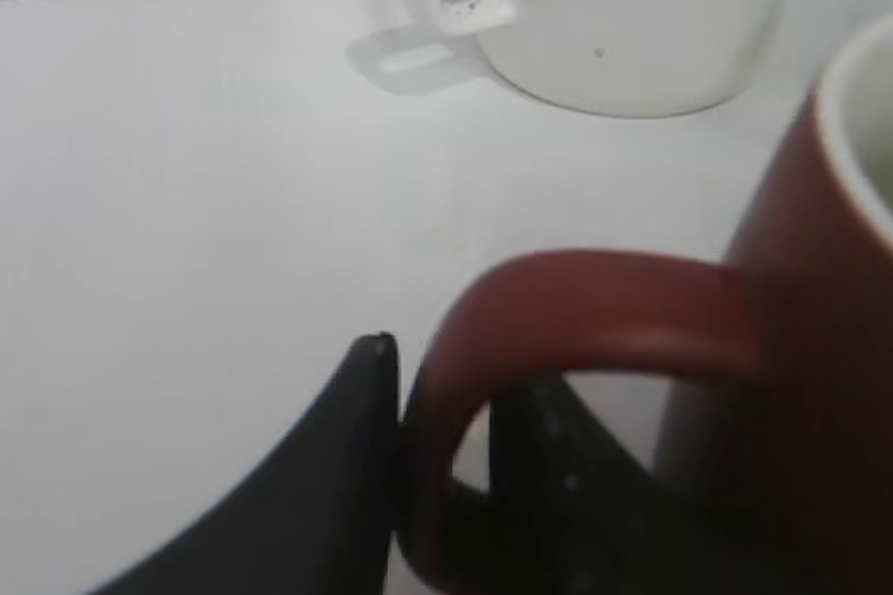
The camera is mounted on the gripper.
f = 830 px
claw tip to the red cup seen at <851, 359> distance: 6.0 centimeters
